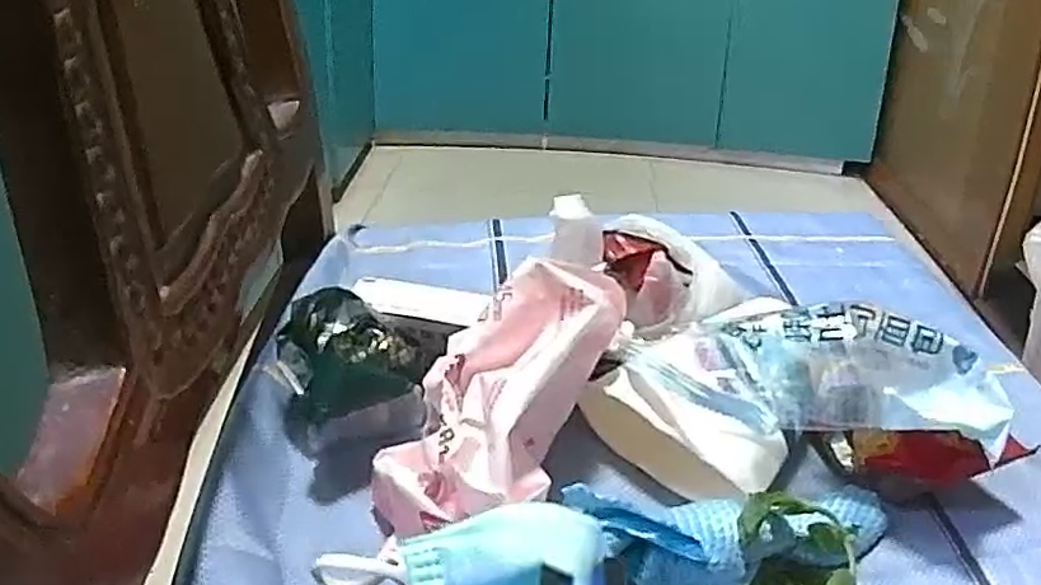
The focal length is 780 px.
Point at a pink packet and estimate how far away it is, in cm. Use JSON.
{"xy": [511, 377], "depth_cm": 26.4}
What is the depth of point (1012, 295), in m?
1.43
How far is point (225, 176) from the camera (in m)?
0.30
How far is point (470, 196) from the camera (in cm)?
161.5
